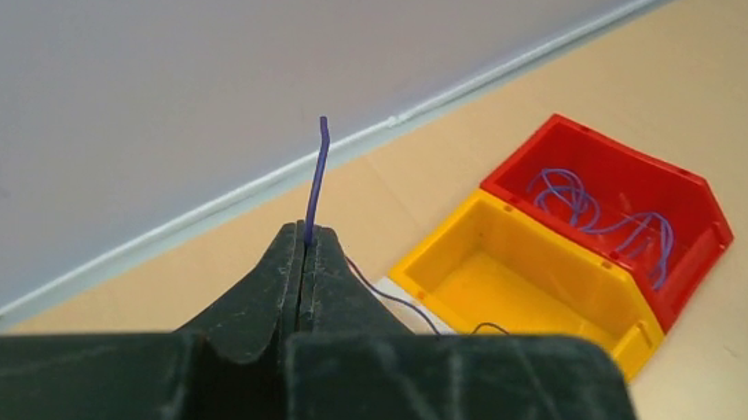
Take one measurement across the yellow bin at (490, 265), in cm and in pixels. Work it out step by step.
True size ≈ 18.7 cm
Edge pixels: (428, 237), (646, 360)
Size in pixels = √((646 - 428)² + (360 - 237)²) = 250 px
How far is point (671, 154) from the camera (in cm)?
56.1
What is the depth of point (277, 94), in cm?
57.7
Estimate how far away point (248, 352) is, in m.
0.066
